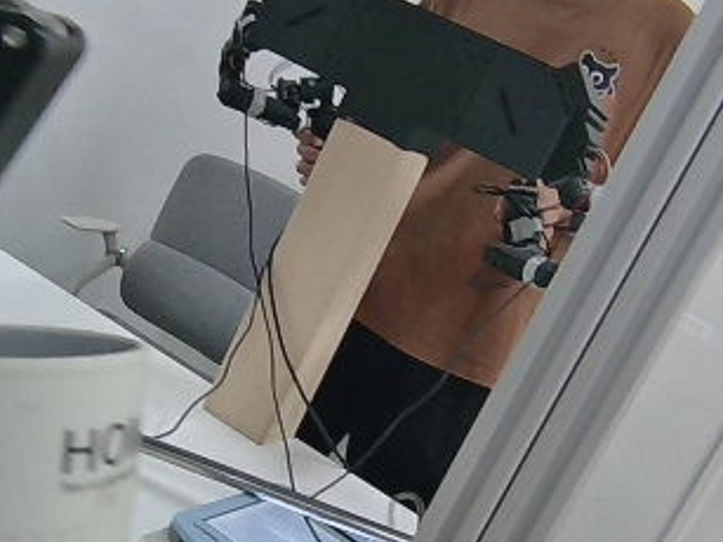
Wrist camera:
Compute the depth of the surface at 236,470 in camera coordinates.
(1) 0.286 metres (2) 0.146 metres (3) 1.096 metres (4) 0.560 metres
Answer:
3
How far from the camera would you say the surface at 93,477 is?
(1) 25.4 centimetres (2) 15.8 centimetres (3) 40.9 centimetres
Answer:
1
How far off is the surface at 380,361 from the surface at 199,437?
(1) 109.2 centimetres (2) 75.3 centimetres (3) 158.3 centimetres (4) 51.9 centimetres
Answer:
4
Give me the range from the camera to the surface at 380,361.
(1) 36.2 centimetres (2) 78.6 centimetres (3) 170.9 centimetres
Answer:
3
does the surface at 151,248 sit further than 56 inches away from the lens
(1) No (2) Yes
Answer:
2
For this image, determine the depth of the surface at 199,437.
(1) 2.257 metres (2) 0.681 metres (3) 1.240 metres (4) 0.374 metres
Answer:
3
